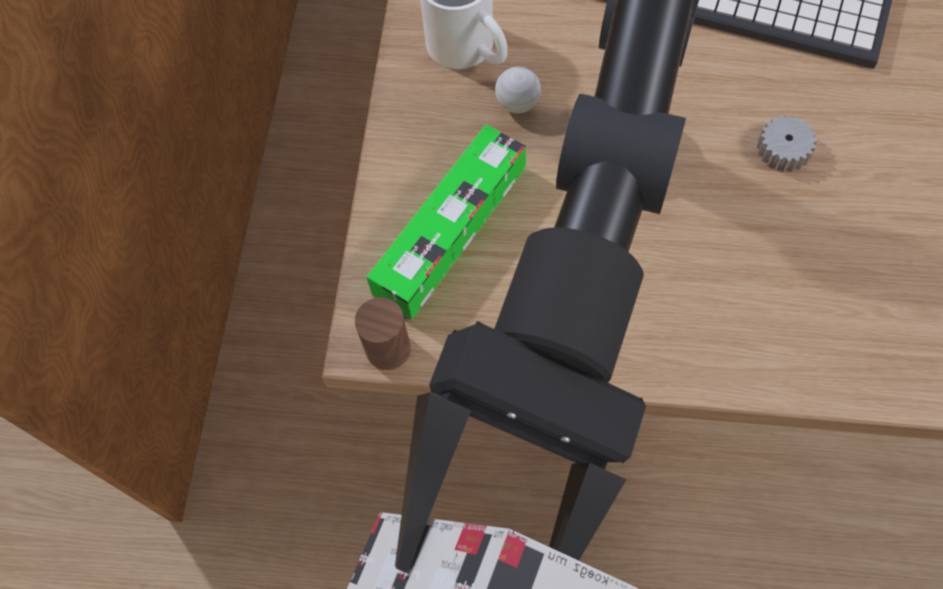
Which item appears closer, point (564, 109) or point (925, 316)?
point (925, 316)

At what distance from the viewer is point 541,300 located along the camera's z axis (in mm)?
522

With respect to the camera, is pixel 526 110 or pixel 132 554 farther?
pixel 132 554

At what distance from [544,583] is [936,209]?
623 millimetres

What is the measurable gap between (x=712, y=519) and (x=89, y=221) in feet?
3.25

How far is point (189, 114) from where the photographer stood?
141.3 cm

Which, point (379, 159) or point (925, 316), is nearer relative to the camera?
point (925, 316)

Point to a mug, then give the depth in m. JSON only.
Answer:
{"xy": [462, 32], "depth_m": 0.896}

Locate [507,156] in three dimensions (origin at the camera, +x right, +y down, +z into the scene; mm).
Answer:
(32, -123, 855)

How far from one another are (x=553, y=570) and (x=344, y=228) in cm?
134.8

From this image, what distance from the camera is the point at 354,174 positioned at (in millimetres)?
1762

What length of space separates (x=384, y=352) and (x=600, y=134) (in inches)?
11.73

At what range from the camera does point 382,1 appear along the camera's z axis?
192.8 cm

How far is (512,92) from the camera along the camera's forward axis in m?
0.89

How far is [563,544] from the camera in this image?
1.711ft

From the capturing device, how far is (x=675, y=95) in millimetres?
921

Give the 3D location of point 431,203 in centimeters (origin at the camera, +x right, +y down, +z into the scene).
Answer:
(-3.5, -7.9, 83.8)

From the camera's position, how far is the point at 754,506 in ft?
4.88

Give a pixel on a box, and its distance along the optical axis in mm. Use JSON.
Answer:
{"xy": [448, 221], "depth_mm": 830}
